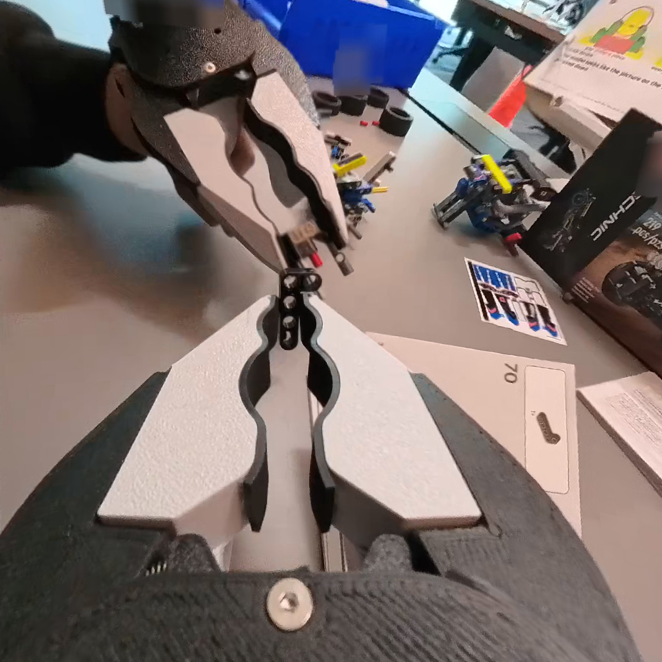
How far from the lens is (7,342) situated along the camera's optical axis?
18.5 cm

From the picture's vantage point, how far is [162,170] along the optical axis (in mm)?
326

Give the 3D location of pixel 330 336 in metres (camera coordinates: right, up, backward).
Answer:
(-0.001, -0.002, -0.108)

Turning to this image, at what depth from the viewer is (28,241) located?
230 mm

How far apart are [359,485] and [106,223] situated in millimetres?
276

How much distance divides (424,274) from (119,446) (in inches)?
12.37

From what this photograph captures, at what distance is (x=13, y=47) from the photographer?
218mm

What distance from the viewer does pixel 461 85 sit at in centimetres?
241.0

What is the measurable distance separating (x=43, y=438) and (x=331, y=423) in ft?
0.521

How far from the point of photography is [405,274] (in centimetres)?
34.3

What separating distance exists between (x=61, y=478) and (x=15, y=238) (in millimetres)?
241

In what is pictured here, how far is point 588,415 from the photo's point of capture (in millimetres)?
302

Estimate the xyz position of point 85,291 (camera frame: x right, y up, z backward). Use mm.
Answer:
(-151, 24, -221)

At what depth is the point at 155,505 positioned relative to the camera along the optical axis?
0.062 metres
